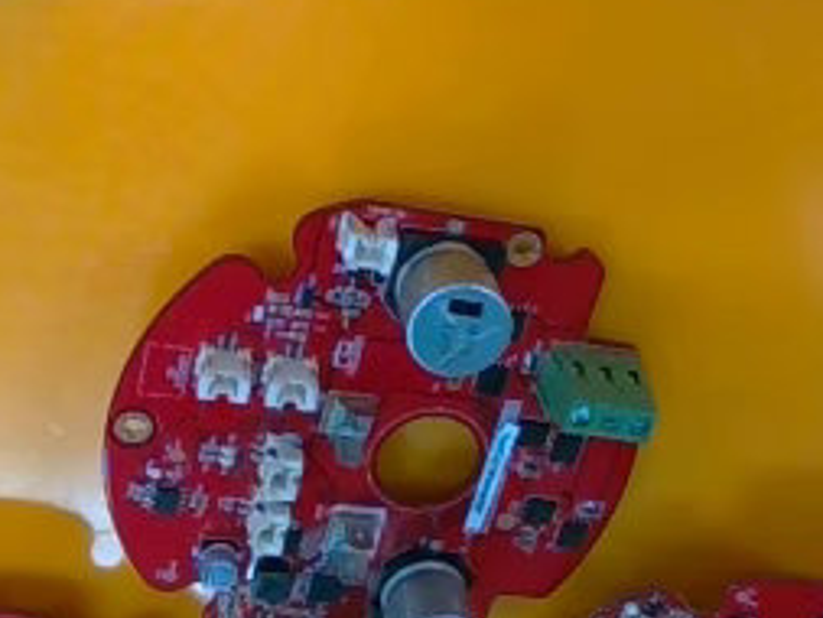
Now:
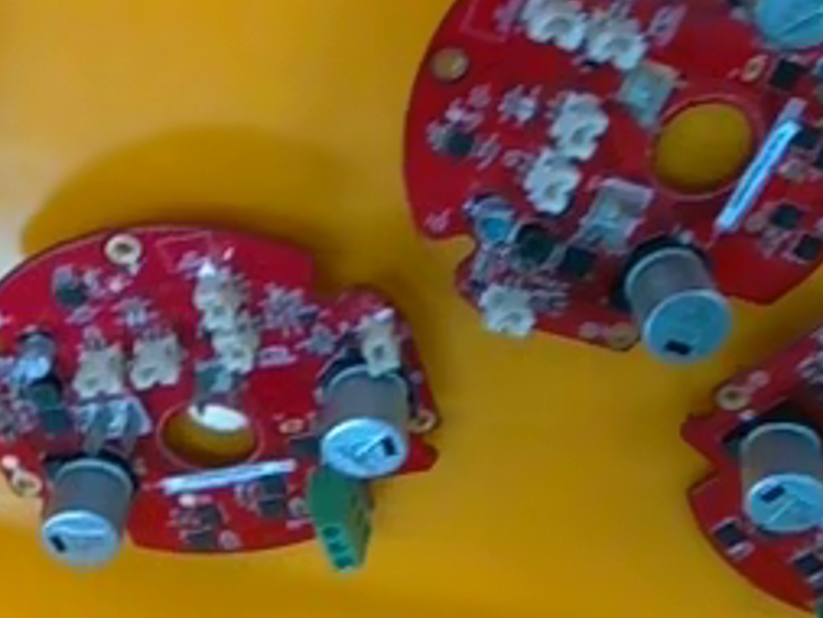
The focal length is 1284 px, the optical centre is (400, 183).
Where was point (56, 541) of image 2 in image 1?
out of view
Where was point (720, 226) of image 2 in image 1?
[470, 529]
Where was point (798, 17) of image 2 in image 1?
[454, 348]
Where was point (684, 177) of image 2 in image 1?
[423, 486]
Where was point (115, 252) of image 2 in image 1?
out of view
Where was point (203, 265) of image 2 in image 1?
out of view
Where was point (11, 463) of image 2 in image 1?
out of view
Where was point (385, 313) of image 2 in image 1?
out of view
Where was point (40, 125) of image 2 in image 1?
out of view
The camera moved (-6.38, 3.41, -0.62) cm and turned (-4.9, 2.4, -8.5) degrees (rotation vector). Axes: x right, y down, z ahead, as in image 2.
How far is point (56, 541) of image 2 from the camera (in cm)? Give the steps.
Same point in image 1: out of view, so can't triangulate
Estimated depth ≈ 25.5 cm
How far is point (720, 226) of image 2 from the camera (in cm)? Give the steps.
Same point in image 1: (470, 529)
Lens distortion: small
With the camera's turn undone = (470, 529) rotated by (4.9, -2.4, 8.5) degrees = (373, 416)
Parallax in x = 373 − 720 = -347 px
Pixels from centre = 373 − 400 = -27 px
Depth = (focal length × move right − pixels from centre × move ahead) / parallax = (1284 × (-6.38) − (-27) × (-0.62)) / (-347) = (-8191.92 − 16.74) / (-347) = -8208.66 / (-347) = 23.7 cm
